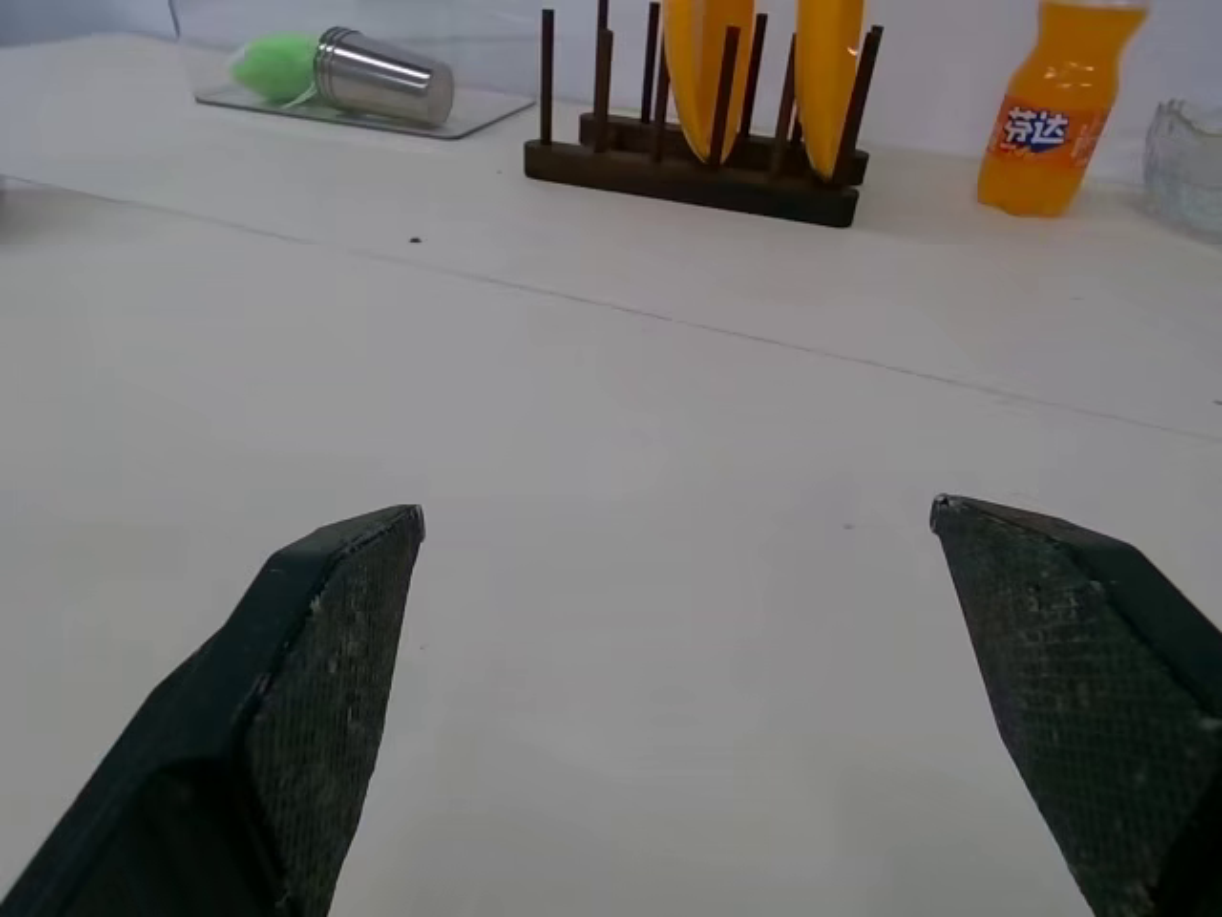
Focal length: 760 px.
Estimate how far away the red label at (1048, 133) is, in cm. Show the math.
Real size ≈ 5.5 cm
Opposite edges: (996, 126), (1096, 140)
Size in pixels = √((1096 - 996)² + (140 - 126)²) = 101 px
Distance = focal length × real size / size in pixels = 760 × 5.5 / 101 = 41.4 cm
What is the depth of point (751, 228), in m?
0.427
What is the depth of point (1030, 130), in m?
0.436
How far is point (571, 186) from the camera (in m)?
0.467
